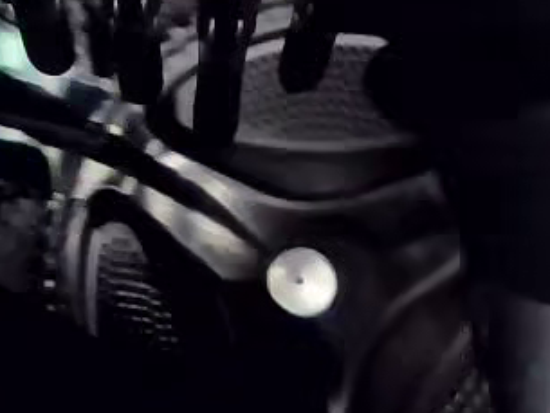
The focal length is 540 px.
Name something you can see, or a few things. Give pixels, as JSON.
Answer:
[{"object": "dark perforated drum", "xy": [141, 293]}]

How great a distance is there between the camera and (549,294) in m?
0.09

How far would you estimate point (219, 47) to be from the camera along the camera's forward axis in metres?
0.13

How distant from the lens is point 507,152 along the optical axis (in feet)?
0.27

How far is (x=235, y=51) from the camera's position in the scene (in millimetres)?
137

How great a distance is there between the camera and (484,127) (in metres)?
0.08

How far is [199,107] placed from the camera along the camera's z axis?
0.676 feet

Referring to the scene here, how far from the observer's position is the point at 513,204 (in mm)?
86

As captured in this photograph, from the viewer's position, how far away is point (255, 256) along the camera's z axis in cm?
49.8
